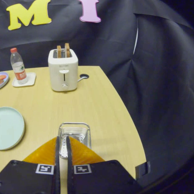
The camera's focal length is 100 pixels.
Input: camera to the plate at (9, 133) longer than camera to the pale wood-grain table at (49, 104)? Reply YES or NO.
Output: NO
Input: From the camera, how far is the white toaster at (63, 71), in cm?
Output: 37
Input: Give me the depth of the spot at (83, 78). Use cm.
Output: 57
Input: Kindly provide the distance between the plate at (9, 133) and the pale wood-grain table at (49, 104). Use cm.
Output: 21
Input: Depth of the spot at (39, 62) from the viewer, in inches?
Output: 26
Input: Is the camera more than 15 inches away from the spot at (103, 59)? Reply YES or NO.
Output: YES
